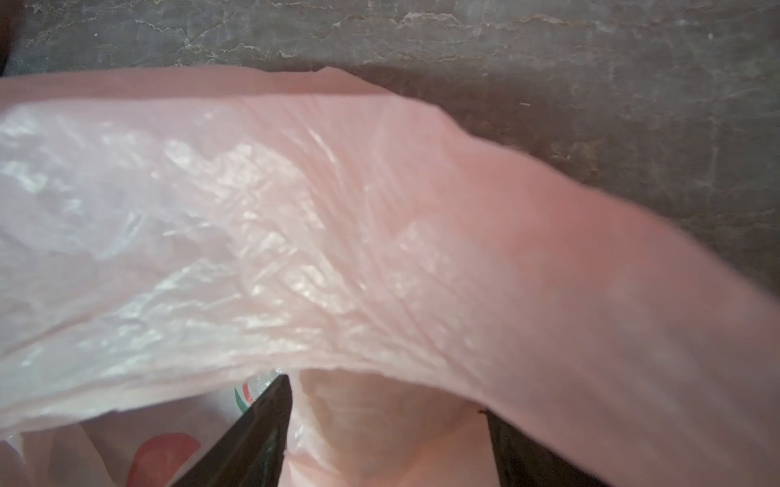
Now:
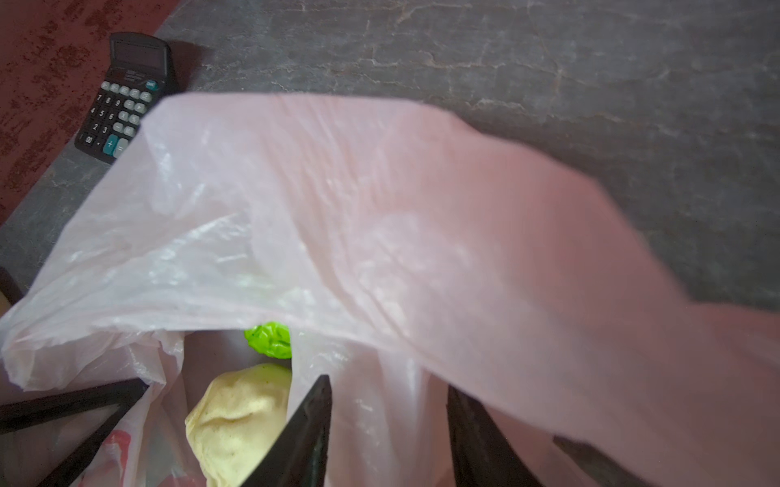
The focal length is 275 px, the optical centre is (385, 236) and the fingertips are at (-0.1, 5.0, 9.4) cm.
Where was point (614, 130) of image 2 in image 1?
[552, 31]
